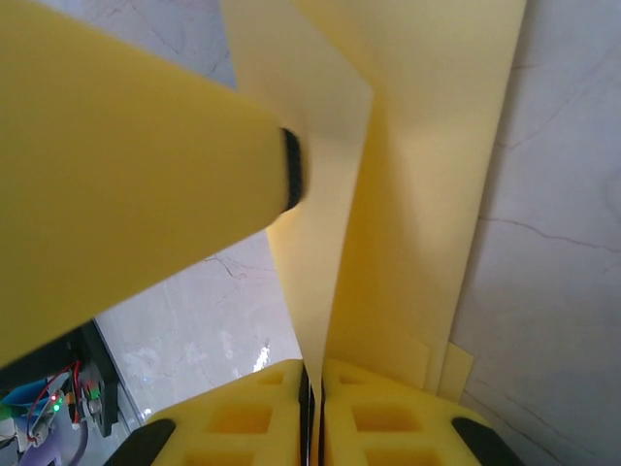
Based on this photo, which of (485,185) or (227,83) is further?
(227,83)

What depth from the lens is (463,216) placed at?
6.6 centimetres

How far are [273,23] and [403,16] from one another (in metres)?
0.041

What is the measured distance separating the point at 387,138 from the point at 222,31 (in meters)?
0.074

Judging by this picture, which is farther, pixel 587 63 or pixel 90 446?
pixel 90 446

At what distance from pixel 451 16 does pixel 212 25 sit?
0.086 m

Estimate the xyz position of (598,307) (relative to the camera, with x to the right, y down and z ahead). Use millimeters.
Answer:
(41, 10, 53)

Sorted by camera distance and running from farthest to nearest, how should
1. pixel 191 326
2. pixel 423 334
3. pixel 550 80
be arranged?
pixel 191 326 > pixel 423 334 > pixel 550 80

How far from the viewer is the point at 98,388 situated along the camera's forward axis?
11.75 inches

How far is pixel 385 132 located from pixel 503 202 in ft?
0.081

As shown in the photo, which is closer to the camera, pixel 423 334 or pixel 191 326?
pixel 423 334

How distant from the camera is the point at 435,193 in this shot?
0.068m

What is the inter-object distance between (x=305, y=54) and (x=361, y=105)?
2.3cm

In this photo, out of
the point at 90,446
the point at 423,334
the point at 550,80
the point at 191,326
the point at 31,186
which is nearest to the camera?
the point at 31,186

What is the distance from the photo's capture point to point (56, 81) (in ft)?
0.105

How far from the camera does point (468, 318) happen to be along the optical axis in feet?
0.224

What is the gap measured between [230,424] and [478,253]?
0.053 metres

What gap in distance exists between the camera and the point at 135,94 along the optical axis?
36 millimetres

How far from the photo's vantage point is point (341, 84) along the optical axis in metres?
0.080

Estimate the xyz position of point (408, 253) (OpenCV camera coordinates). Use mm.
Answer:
(20, 4, 74)

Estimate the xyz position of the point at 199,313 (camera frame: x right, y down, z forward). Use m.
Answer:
(-0.044, 0.032, 0.157)

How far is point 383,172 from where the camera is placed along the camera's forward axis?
0.074m

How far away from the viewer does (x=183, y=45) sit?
13.7cm
